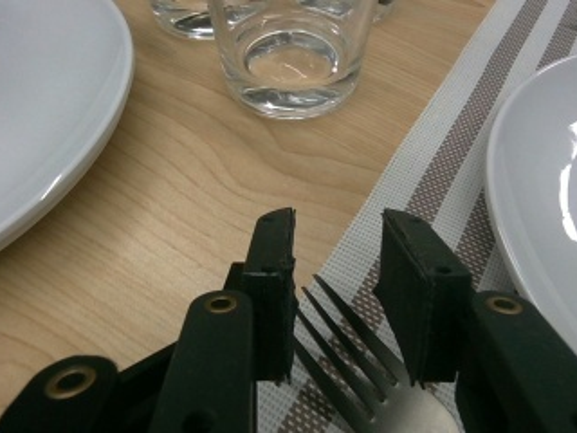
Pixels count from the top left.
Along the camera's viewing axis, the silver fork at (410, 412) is 109mm out.
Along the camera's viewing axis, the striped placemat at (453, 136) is 168mm out.
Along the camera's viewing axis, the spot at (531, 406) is 48mm out.
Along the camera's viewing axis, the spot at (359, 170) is 158mm out.
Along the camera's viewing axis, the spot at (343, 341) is 120mm out.
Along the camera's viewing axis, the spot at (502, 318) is 64mm out.
